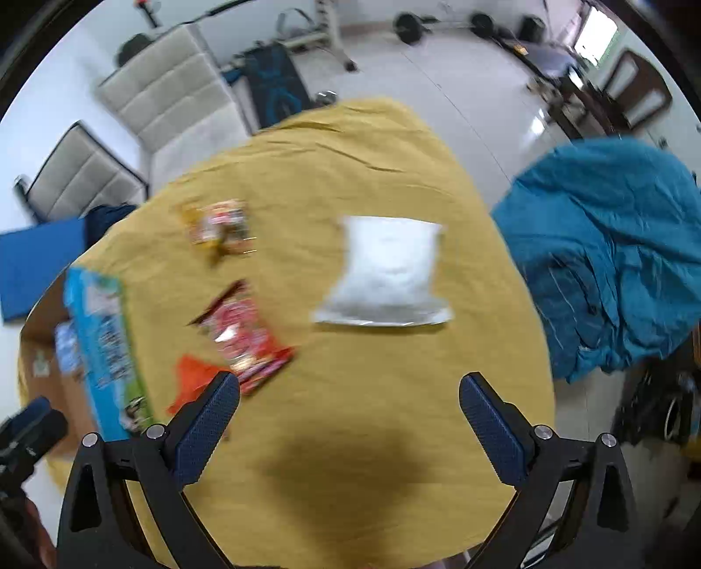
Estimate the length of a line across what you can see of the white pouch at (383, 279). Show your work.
Real size ~ 10.4 cm
Edge pixels: (382, 326), (385, 217)
Size in the image = sqrt((385 - 382)**2 + (326 - 217)**2) = 109 px
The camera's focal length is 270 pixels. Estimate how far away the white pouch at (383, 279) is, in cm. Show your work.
Distance from the camera = focal length * real size / size in the image = 270 * 10.4 / 109 = 25.8 cm
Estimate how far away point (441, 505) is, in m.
0.24
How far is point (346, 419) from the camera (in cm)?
26.3
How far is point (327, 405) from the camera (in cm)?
26.7
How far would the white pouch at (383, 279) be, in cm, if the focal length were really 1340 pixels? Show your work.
Distance from the camera = focal length * real size / size in the image = 1340 * 10.4 / 109 = 127.9 cm
